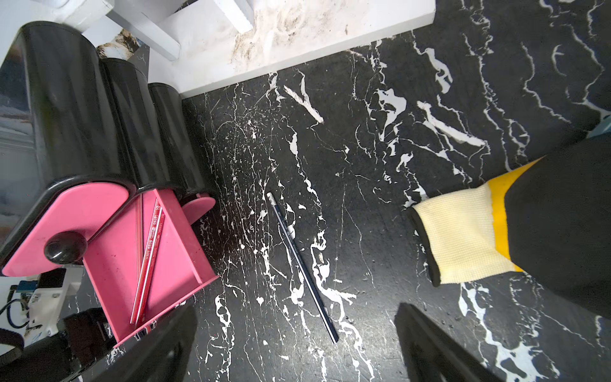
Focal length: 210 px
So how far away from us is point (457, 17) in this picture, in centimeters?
22.3 cm.
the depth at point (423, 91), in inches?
9.1 in.
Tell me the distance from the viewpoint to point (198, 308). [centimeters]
34.0 cm.
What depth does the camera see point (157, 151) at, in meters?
0.258 m.
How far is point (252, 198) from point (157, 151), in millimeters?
130 mm.
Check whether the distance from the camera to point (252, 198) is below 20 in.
Yes.
